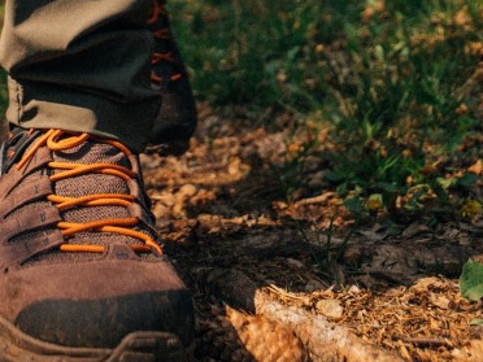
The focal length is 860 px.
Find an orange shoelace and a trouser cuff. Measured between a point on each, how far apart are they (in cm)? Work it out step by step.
Orange shoelace: at (92, 197), depth ~ 52.6 cm
Trouser cuff: at (81, 112), depth ~ 54.5 cm
Offset across the image ~ 5.4 cm
Depth offset = 54.5 - 52.6 = 1.9 cm
Distance = sqrt(offset across the image**2 + depth offset**2) = sqrt(5.4**2 + 1.9**2) = 5.7 cm
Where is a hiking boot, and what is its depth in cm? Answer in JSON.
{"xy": [77, 266], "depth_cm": 48.2}
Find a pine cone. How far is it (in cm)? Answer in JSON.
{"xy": [262, 348], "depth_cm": 49.8}
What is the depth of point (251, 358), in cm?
50.0
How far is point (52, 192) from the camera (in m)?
0.529
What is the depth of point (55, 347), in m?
0.452
